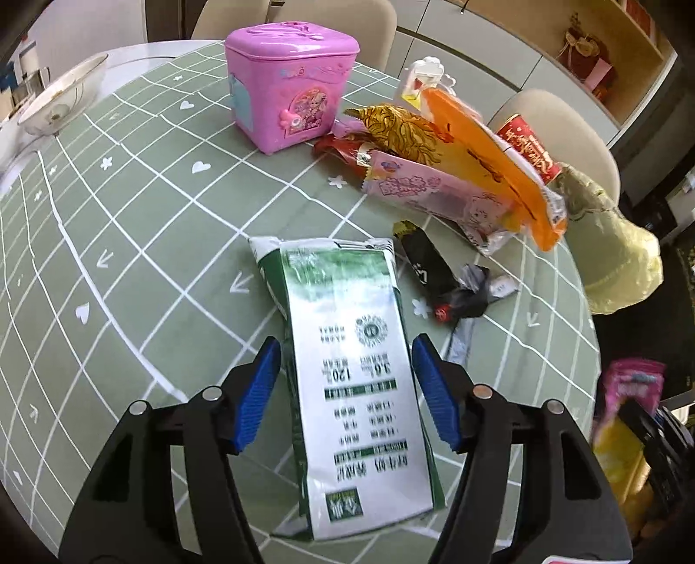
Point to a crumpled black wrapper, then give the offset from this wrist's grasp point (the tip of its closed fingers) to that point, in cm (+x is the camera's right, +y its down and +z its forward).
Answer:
[439, 277], offset (5.6, -3.4, 2.2)

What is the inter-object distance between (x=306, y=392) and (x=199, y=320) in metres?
0.07

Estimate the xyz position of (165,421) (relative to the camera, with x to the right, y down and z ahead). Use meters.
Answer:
(-0.058, 0.047, 0.062)

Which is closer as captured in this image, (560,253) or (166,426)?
(166,426)

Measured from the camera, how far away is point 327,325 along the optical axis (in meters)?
0.11

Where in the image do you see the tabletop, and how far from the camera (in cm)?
(143, 242), 13.5 cm

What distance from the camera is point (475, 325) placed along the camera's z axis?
0.533 ft

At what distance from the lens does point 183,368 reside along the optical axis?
0.373 ft

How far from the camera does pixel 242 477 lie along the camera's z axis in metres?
0.10

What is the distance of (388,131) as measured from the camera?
0.548ft

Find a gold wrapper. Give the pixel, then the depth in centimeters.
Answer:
(400, 129), 16.5 centimeters

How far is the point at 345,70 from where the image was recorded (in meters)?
0.14

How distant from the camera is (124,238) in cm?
13.3

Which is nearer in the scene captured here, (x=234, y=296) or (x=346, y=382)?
(x=346, y=382)

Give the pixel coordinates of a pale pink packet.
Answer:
[439, 195]

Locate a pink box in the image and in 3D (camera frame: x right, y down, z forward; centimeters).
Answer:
[288,82], at (-3.5, -12.0, 13.0)

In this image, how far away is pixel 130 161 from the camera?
0.519 ft

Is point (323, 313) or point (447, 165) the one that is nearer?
point (323, 313)

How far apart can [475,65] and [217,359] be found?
3.506 feet

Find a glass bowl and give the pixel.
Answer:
[60,100]

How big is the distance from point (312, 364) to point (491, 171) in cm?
18.8

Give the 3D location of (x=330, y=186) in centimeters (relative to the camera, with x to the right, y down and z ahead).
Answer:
(-1.0, -6.5, 18.3)

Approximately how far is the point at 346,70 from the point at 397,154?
0.07 m
